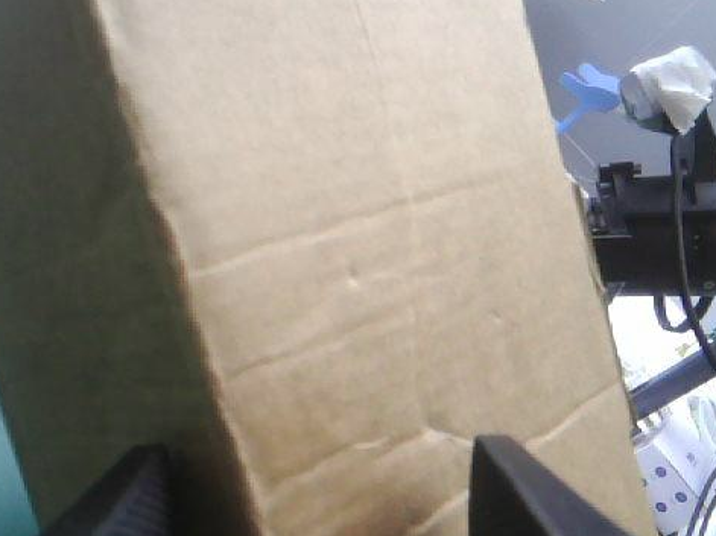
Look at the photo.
Say how far the tool tip is from the box seen at (262, 222). Use inches. -> around 1.7 in
